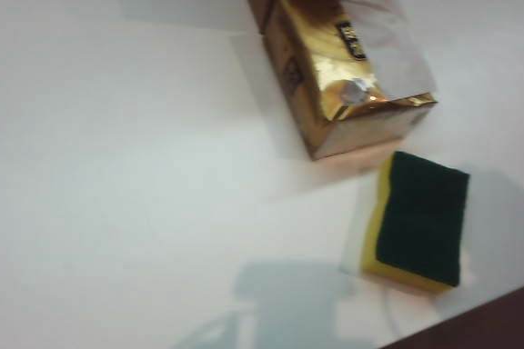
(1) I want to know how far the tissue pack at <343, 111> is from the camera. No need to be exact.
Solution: It's about 32 centimetres away.
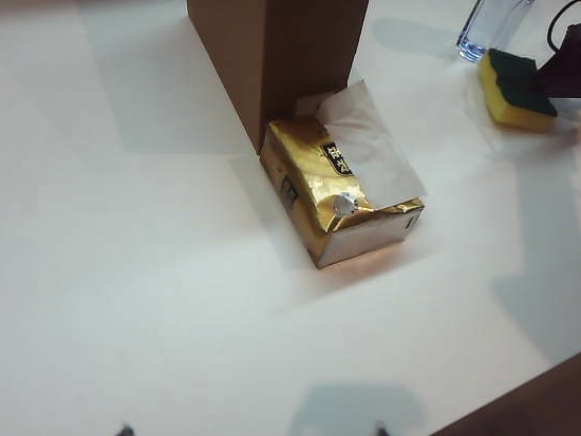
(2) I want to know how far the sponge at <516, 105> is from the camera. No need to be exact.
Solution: It's about 55 centimetres away.
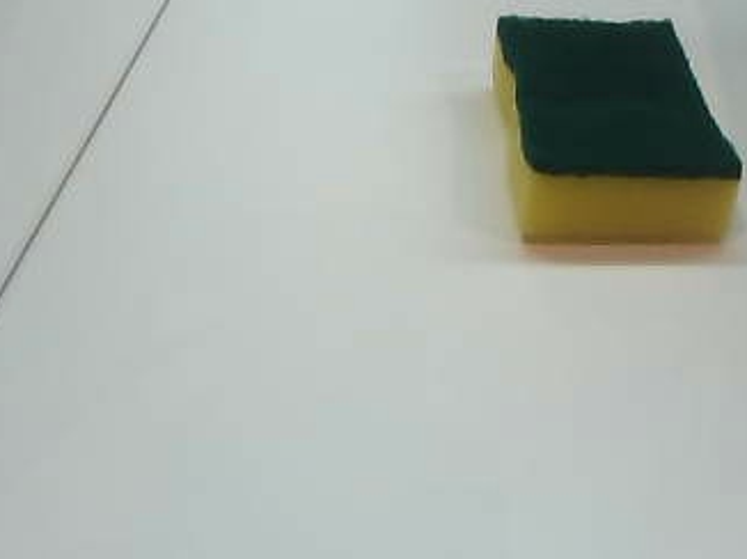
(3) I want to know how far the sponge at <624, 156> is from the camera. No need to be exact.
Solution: It's about 33 centimetres away.
